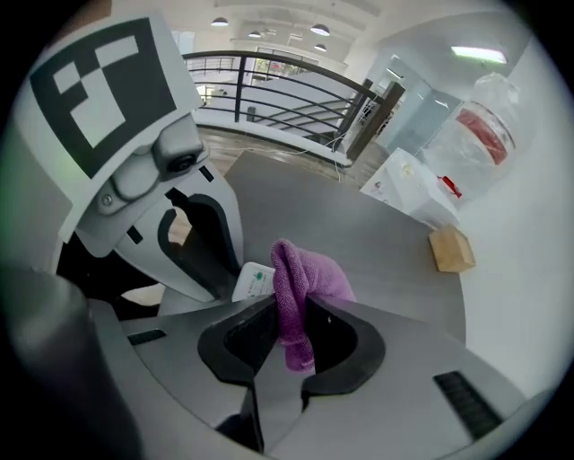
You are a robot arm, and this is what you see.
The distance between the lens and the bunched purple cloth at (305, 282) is 10.2 cm.
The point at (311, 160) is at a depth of 175.8 cm.
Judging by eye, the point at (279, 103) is 175.3 cm from the camera.
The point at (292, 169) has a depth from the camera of 26.6 cm.
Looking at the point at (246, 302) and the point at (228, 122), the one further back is the point at (228, 122).
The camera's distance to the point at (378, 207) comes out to 29.1 cm.
